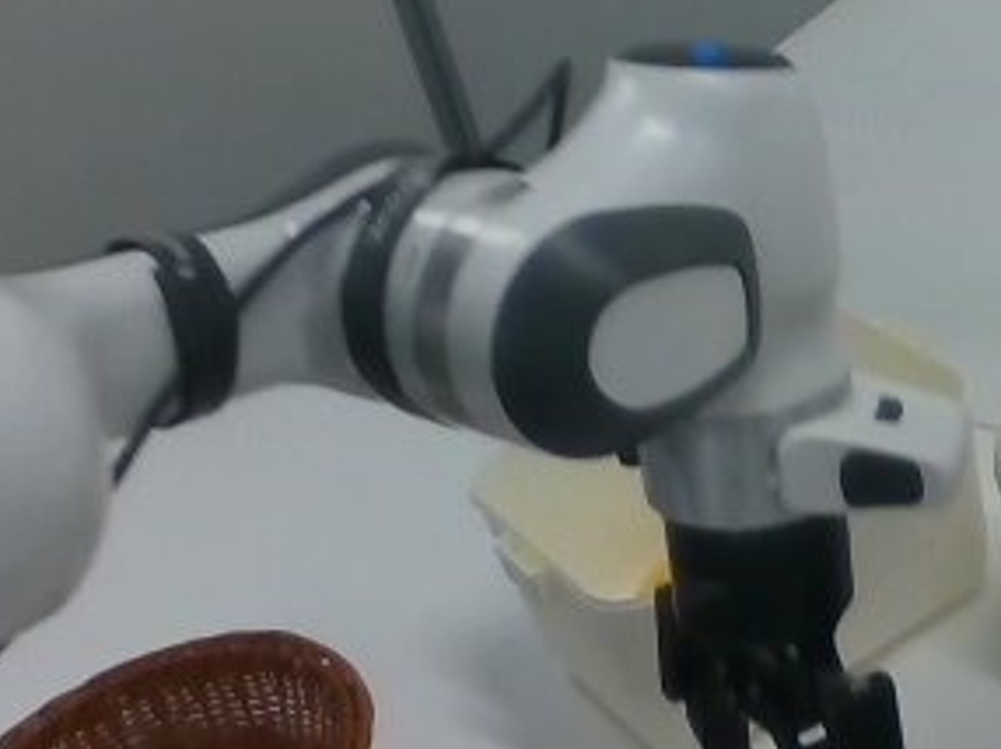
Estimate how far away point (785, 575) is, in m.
0.829
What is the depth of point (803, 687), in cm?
84.4
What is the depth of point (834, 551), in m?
0.843
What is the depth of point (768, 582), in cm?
82.8
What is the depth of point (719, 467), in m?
0.803
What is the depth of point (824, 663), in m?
0.853
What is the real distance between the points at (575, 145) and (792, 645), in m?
0.223
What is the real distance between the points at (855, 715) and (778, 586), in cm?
5.8
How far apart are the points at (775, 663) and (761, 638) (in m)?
0.023
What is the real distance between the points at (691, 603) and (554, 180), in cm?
19.5
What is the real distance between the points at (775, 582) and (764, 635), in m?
0.023
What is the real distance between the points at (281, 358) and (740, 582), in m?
0.194
